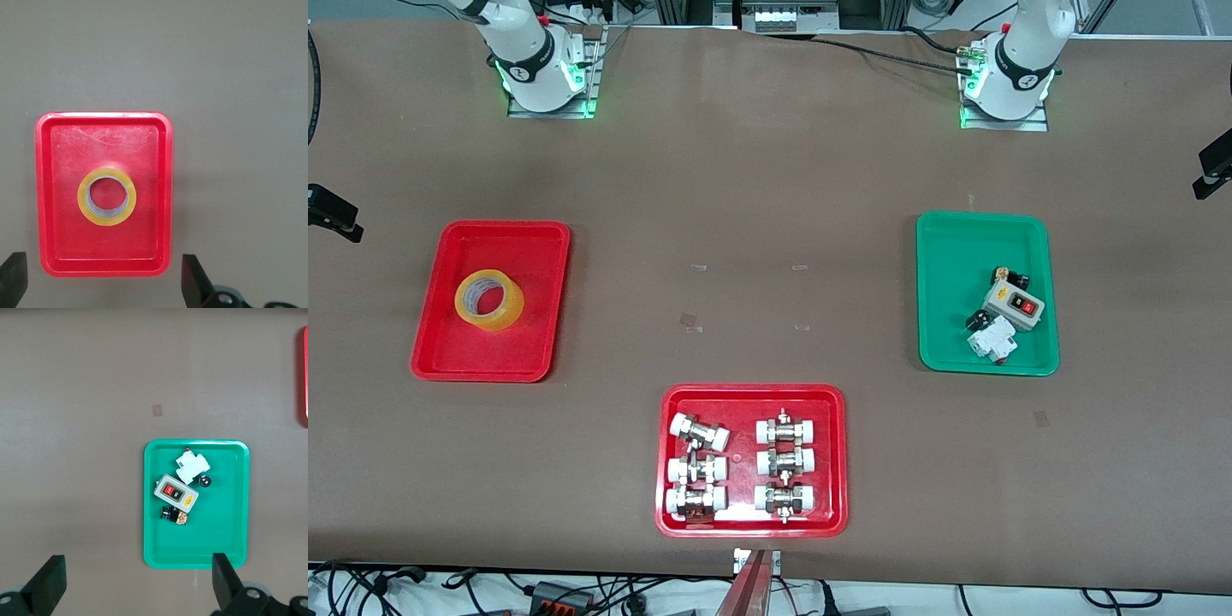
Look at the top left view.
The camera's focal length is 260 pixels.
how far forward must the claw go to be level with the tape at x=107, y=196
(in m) 0.38
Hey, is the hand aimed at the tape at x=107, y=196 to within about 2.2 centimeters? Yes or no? no
